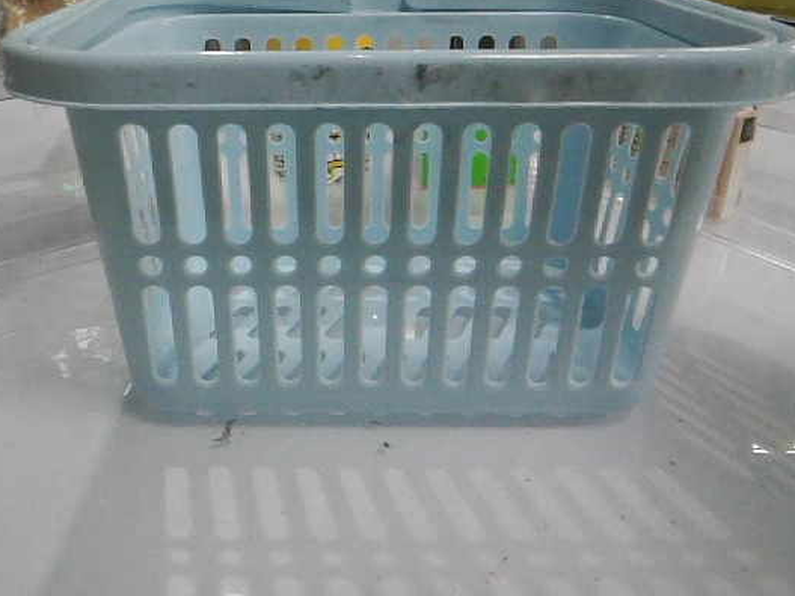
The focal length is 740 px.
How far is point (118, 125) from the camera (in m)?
0.287
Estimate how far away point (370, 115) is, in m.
0.284
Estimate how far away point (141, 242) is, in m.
0.311
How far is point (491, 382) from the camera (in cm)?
34.3
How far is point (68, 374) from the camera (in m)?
0.399
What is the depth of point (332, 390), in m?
0.345
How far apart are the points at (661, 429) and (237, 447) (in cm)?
20.1
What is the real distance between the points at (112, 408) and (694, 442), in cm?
28.1
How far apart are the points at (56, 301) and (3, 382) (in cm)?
8.6
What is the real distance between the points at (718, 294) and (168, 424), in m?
0.345
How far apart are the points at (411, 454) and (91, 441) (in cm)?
15.0
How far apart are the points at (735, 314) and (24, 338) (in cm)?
42.2
